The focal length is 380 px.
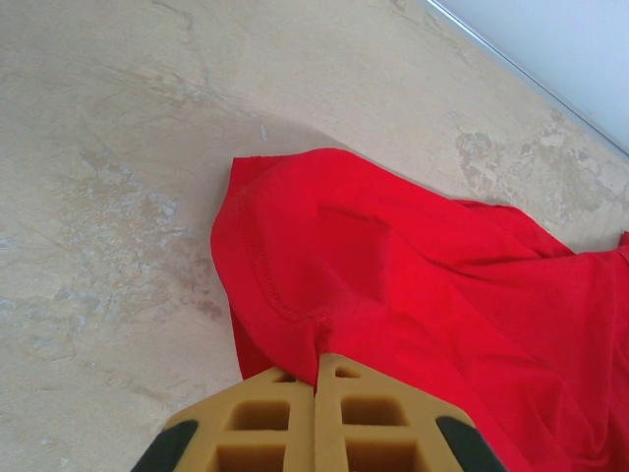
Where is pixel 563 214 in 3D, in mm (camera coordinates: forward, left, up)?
(461, -308, 23)

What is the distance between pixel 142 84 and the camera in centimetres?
28.3

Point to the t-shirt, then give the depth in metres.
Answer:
(413, 285), 0.324 metres

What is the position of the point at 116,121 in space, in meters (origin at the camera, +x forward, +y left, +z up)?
(0.269, 0.137, 0.079)

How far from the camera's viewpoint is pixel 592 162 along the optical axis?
20.24 inches

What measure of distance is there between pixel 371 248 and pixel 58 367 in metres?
0.225

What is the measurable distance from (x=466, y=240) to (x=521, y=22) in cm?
37.3

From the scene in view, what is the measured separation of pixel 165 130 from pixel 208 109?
0.039m

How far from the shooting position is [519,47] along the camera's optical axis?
556 mm

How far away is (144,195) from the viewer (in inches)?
10.47

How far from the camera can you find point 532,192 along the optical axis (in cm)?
44.6

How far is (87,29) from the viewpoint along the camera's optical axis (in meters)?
0.275

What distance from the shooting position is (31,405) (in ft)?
0.705

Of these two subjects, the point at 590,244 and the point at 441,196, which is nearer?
the point at 441,196

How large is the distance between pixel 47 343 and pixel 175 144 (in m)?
0.154

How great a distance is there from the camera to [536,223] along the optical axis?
1.361ft

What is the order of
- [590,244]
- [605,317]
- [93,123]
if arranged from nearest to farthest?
[93,123] < [605,317] < [590,244]

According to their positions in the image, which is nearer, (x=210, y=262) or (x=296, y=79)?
(x=210, y=262)
